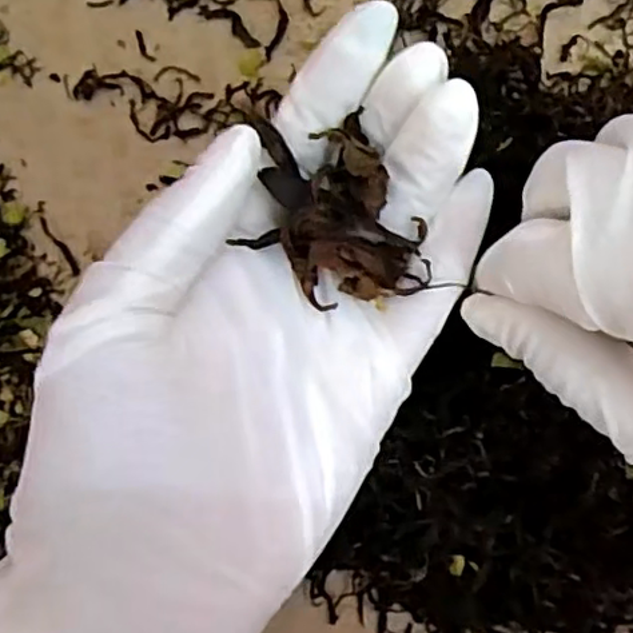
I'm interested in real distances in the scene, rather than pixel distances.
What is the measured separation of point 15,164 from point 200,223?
143 millimetres

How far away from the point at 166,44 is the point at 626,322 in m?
0.20

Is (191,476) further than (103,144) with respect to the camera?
No

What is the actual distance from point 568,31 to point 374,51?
4.07 inches

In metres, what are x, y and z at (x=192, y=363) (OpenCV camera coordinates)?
(-0.028, 0.010, 0.182)

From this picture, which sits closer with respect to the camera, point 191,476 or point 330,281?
point 191,476

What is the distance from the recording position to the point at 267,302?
196 millimetres

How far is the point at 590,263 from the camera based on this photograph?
0.511 ft

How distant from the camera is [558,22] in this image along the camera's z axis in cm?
25.3

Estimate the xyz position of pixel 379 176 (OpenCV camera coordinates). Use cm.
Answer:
(1.5, -3.4, 18.7)

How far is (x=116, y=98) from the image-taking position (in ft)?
0.94

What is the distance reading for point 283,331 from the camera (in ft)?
0.64

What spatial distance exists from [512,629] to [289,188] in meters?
0.17

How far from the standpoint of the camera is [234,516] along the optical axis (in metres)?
0.18

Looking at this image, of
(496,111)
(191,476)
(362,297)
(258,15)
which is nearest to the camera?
(191,476)

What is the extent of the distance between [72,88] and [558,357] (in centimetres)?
20.6

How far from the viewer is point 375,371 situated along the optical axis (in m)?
0.20

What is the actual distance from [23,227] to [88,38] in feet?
0.24

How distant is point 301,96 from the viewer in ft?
0.64

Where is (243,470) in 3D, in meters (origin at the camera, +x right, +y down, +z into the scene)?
(-0.016, 0.034, 0.181)

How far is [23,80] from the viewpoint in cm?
29.2

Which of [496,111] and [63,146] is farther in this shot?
[63,146]

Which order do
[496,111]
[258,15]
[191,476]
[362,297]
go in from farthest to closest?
[258,15], [496,111], [362,297], [191,476]
